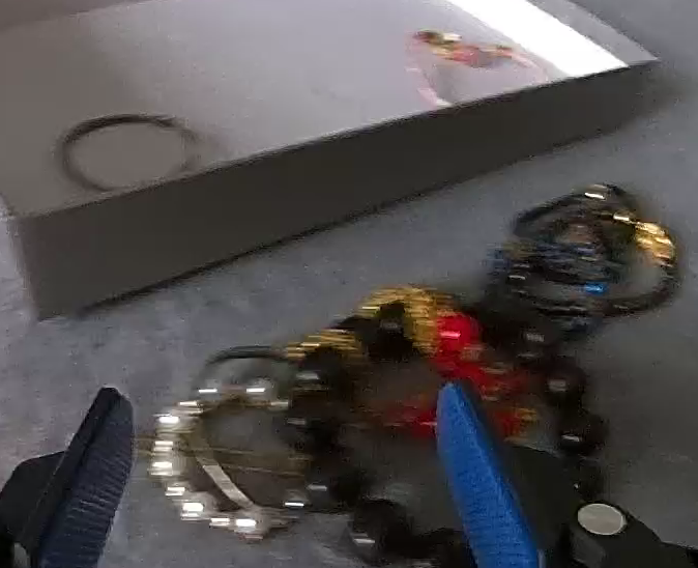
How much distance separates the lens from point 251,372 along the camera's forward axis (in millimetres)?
158

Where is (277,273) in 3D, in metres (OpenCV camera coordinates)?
(-0.021, -0.003, 0.182)

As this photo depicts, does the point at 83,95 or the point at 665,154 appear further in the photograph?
the point at 665,154

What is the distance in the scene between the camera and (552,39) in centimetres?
32.0

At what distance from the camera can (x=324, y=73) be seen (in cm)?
26.7

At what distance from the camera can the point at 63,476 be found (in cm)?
8.3

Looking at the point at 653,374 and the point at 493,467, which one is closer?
the point at 493,467

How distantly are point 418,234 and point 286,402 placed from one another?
0.08m

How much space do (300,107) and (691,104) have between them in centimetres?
25.5

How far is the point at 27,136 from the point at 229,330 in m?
0.11

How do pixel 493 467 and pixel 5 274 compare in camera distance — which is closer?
pixel 493 467

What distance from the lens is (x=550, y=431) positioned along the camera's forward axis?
16.1cm

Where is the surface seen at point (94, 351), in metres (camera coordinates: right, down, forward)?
(-0.064, 0.018, 0.152)

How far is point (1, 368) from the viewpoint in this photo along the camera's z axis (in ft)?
0.46

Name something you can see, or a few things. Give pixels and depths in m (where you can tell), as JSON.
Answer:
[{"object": "silver bracelet", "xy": [206, 478]}, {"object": "shallow grey box", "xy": [289, 198], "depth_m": 0.174}, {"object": "dark ring bracelet", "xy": [131, 153]}, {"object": "pink bracelet", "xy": [460, 58]}]

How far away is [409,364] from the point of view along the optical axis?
169mm

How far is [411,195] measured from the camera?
0.21 meters
